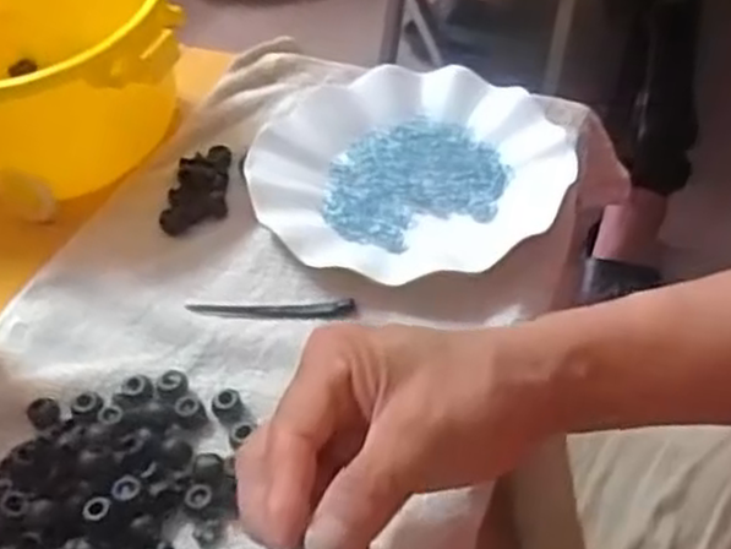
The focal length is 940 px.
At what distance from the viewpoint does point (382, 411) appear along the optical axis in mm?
344

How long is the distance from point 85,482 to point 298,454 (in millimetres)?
131

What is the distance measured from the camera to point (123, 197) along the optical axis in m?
0.582

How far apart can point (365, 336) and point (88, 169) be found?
0.898 feet

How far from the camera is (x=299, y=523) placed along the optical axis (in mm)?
330

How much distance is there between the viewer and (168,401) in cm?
46.9

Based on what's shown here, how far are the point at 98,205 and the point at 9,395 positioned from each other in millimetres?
147

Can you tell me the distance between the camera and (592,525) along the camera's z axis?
0.479m

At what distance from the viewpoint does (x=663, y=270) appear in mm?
1150

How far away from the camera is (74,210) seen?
582 millimetres

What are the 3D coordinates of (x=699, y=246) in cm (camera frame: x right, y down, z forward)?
(43.0, -3.5, 119.6)

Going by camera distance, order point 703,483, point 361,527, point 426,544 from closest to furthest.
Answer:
point 361,527 → point 426,544 → point 703,483

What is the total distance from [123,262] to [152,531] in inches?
6.82

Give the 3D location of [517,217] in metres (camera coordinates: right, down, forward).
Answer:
(0.087, -0.033, 0.537)

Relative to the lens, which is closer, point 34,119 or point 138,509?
point 138,509

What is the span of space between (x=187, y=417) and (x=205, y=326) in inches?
2.39

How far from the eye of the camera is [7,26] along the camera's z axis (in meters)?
0.659

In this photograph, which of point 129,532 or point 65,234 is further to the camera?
point 65,234

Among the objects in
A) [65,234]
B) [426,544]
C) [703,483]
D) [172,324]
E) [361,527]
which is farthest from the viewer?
[65,234]

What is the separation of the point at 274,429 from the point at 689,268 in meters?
0.967

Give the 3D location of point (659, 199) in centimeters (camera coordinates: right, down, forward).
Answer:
(36.7, -9.4, 116.2)

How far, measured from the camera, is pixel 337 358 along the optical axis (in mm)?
358

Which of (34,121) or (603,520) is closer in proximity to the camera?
(603,520)
